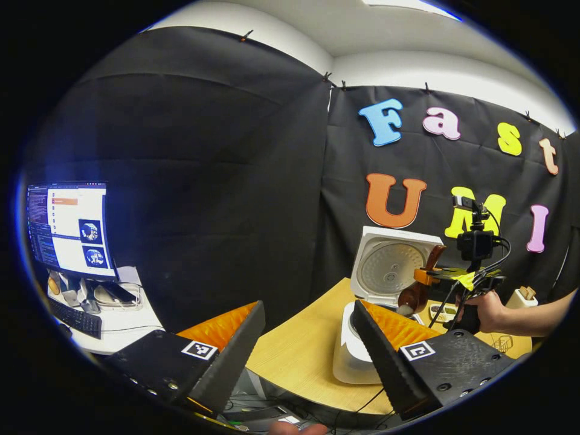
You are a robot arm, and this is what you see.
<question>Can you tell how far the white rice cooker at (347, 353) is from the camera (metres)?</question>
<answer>approximately 0.239 metres</answer>
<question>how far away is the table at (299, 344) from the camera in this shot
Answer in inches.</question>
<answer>approximately 16.2 inches</answer>
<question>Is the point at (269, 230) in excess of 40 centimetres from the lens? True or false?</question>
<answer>true</answer>
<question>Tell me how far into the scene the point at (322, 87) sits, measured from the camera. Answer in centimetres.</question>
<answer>approximately 90.5 centimetres</answer>
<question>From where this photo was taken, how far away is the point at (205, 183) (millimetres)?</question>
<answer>approximately 652 millimetres</answer>
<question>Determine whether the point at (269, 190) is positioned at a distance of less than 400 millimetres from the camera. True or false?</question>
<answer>false</answer>
